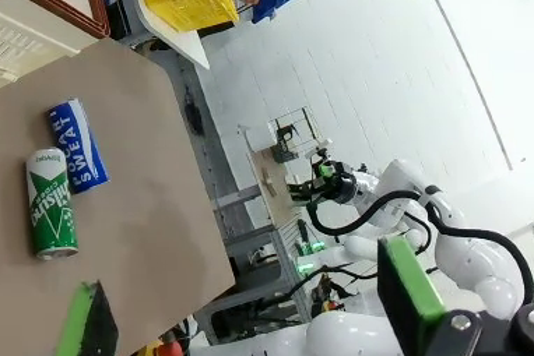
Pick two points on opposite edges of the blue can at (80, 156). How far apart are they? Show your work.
Physical size ≈ 12.6 cm
Edge pixels: (62, 104), (91, 187)
Size in pixels = √((91 - 62)² + (187 - 104)²) = 88 px
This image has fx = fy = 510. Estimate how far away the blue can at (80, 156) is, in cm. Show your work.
Depth = focal length × physical size / size in pixels = 510 × 12.6 / 88 = 73.0 cm
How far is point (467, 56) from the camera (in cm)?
353.6
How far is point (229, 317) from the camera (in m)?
2.638
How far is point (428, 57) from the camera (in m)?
3.644
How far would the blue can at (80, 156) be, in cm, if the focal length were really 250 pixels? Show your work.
Depth = focal length × physical size / size in pixels = 250 × 12.6 / 88 = 35.8 cm
